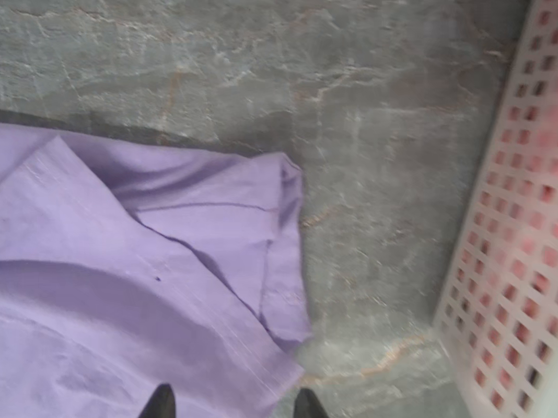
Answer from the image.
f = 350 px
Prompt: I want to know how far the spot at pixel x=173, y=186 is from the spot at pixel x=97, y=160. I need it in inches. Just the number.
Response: 1.6

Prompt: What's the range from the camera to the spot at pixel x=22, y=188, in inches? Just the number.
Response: 6.3

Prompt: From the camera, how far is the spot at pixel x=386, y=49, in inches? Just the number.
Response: 7.8

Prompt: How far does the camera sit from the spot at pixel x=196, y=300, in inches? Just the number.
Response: 7.9

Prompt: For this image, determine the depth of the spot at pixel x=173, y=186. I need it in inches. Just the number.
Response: 7.0

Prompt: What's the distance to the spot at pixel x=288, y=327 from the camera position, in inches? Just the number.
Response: 8.7

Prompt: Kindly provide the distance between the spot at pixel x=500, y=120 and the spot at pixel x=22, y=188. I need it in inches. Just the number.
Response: 9.8

